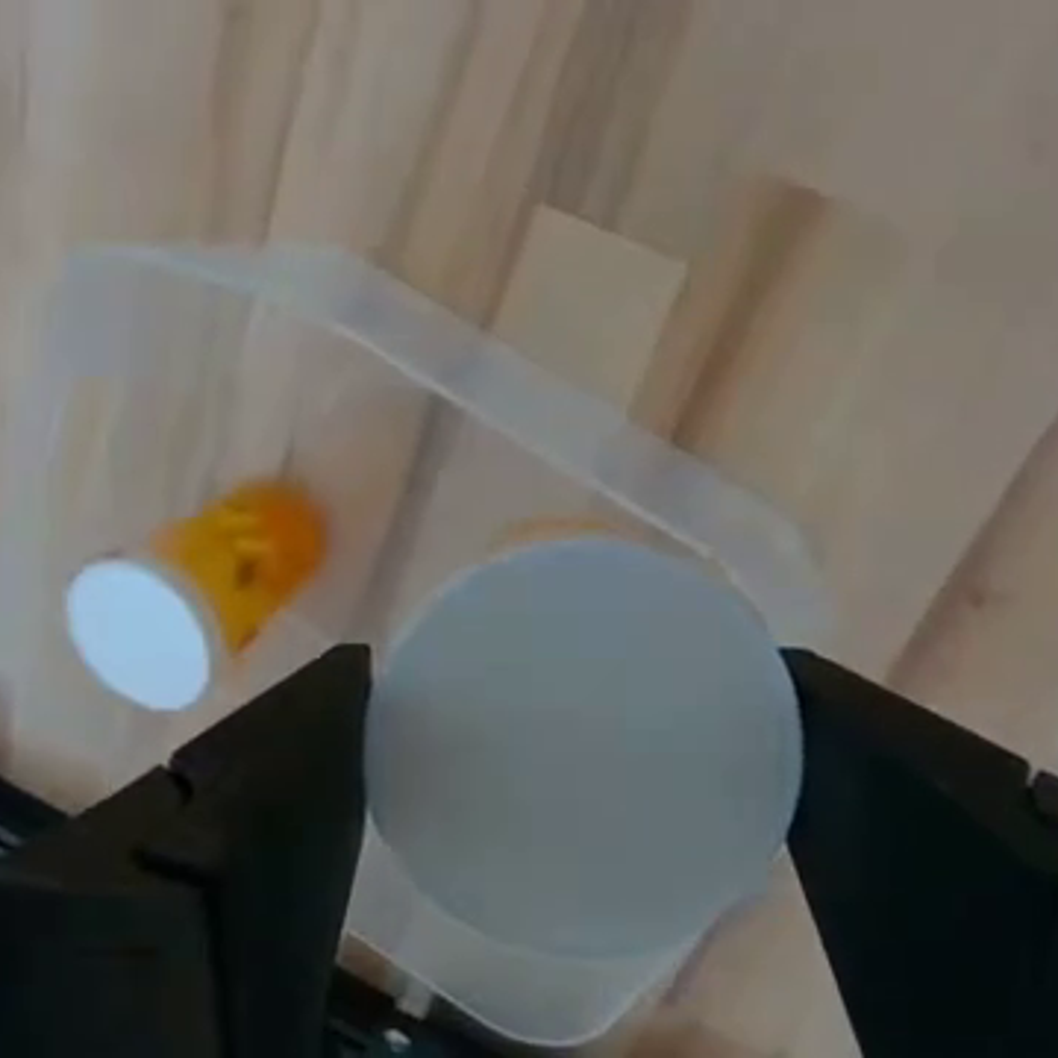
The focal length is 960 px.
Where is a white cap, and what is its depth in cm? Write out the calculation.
Location: (142, 630)
Opposite edges: (68, 594), (212, 666)
Size in the image = sqrt((212 - 68)^2 + (666 - 594)^2) = 161 px
Real size: about 4.0 cm
Distance from the camera = focal length * real size / size in the image = 960 * 4.0 / 161 = 23.9 cm
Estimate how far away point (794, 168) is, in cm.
21.7
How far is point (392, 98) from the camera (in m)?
0.239
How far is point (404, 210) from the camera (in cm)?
24.9
